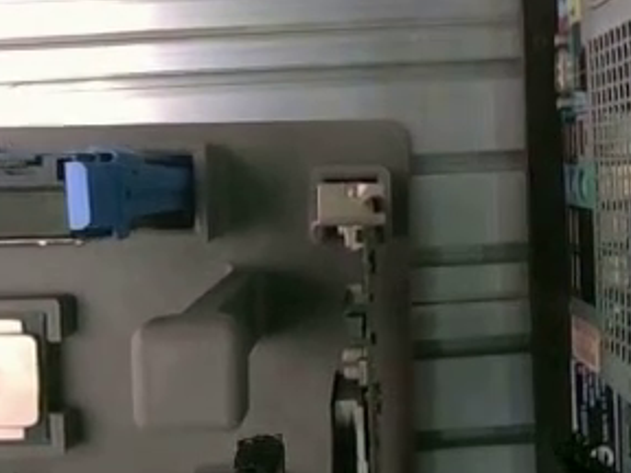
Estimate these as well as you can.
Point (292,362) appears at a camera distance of 14.6 inches.
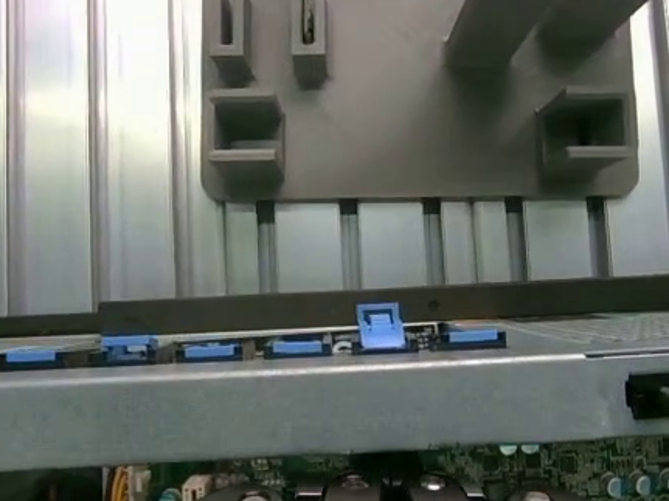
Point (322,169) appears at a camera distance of 11.5 inches.
